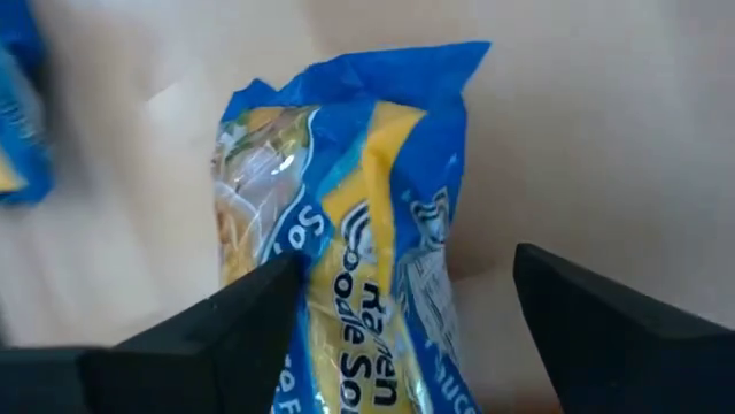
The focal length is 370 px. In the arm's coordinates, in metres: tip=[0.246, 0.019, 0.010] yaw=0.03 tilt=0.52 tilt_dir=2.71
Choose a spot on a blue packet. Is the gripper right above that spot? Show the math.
Blue packet: at (346, 231)
Spot straight below the gripper: (401, 271)
Error right in the image: about -0.005 m
Error up in the image: about 0.015 m
Image right, in the arm's axes = (cos(yaw), sin(yaw)) = (cos(0.03), sin(0.03)) = (1.000, 0.030)
Image up, in the arm's axes = (-sin(yaw), cos(yaw)) = (-0.030, 1.000)
Move = error right * image right + error up * image up = -0.005 * (1.000, 0.030) + 0.015 * (-0.030, 1.000) = (-0.005, 0.015) m
Goal = tip + move = (0.246, 0.019) + (-0.005, 0.015) = (0.241, 0.034) m
Length of the move = sqrt((-0.005)^2 + 0.015^2) = 0.016 m
Lined up (within 0.02 m)? 0.016 < 0.02, so yes
